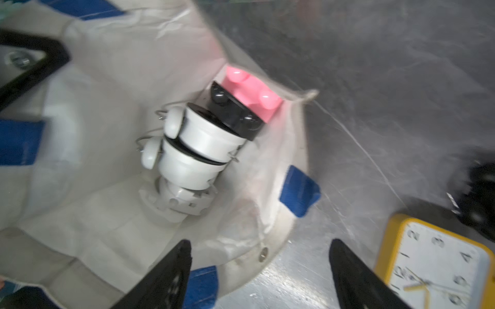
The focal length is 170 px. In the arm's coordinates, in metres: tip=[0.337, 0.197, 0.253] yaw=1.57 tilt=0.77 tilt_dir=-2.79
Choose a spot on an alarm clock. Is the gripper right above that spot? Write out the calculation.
Alarm clock: pixel (438, 264)
Where the gripper would land: (297, 213)
Gap right in the image: about 0.172 m
Gap up in the image: about -0.049 m
Image right, in the arm's axes = (cos(yaw), sin(yaw)) = (cos(1.57), sin(1.57)) = (0.001, 1.000)
Image up, in the arm's axes = (-sin(yaw), cos(yaw)) = (-1.000, 0.001)
Move = gap right * image right + gap up * image up = 0.172 * (0.001, 1.000) + (-0.049) * (-1.000, 0.001) = (0.049, 0.172) m
Target = tip + move = (0.337, 0.197) + (0.049, 0.172) = (0.386, 0.369) m
Distance to move = sqrt(0.049^2 + 0.172^2) = 0.179 m
Lined up (within 0.02 m)? 0.179 >= 0.02, so no
